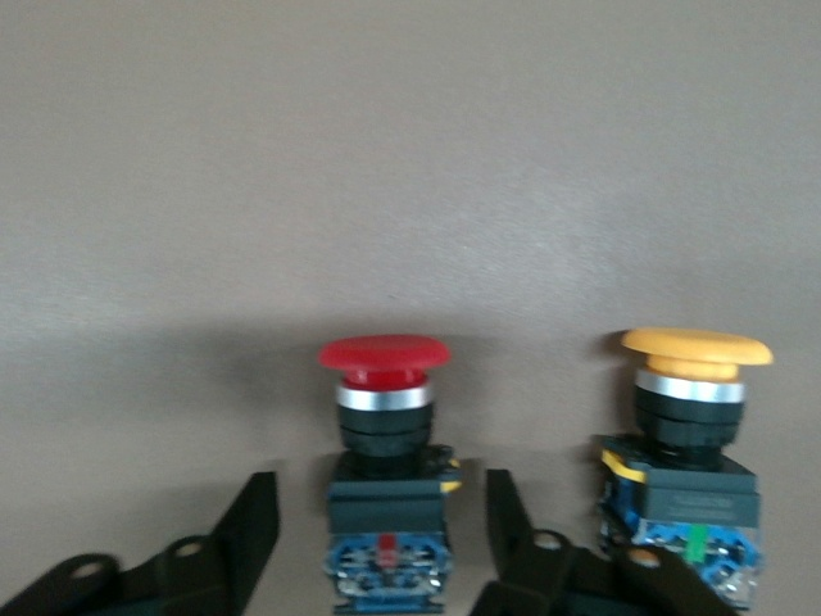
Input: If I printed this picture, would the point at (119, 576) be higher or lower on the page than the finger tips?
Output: Lower.
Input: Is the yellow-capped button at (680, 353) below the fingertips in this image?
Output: No.
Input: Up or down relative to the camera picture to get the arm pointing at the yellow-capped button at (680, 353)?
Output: up
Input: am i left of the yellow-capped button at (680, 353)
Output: Yes.
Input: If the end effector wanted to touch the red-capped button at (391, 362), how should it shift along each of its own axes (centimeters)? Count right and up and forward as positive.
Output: [+0.5, +4.8, -2.1]
